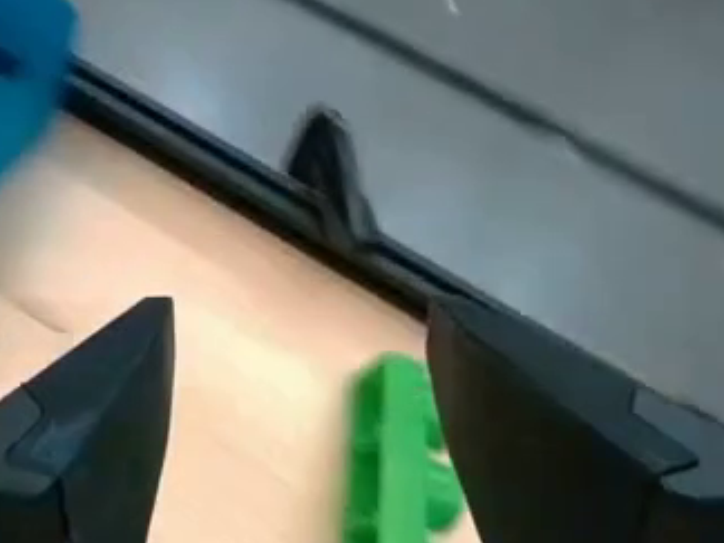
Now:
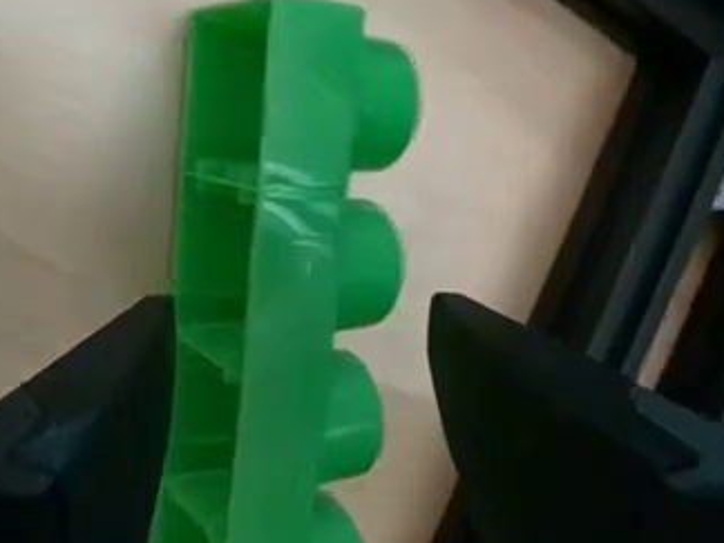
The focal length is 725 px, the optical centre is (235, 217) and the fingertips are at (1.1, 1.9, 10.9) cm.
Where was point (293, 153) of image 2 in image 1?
[400, 417]
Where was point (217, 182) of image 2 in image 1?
[363, 434]
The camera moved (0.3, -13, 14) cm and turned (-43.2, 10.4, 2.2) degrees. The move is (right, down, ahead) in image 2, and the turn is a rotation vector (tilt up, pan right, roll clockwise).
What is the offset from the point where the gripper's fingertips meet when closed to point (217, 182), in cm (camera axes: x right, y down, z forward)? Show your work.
Same point in image 1: (363, 434)
Lens distortion: small
Corrected for the turn = (363, 434) rotated by (43.2, -10.4, -2.2) degrees = (225, -149)
Parallax in y = -149 - 182 = -331 px
Pixels from centre = -149 - 217 = -366 px
Depth = (focal length * move down - pixels from centre * move ahead) / parallax = (725 * (-13) - (-366) * 14) / (-331) = (-9425 - (-5124)) / (-331) = -4301 / (-331) = 13.0 cm
Right of the camera = (x - centre x) * depth / focal length = (217 - 235) * 13.0 / 725 = -0.3 cm
Down from the camera = (y - centre y) * depth / focal length = (182 - 217) * 13.0 / 725 = -0.6 cm
Offset = (right, down, depth) - fingertips = (-0.3, -0.6, 13.0) - (1.1, 1.9, 10.9) = (-1.4, -2.5, 2.1) cm
Between the fingers? no
